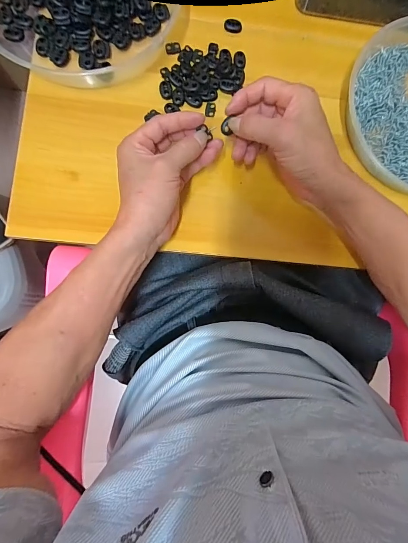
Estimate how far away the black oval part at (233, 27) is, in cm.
37.1
